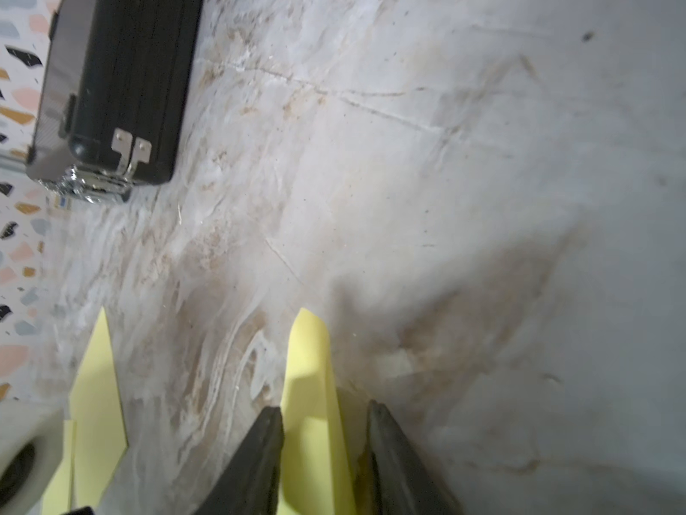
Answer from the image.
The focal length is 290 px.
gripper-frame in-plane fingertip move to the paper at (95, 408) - left: 22.7 centimetres and down: 16.3 centimetres
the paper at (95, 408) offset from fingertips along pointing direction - 12.6 centimetres
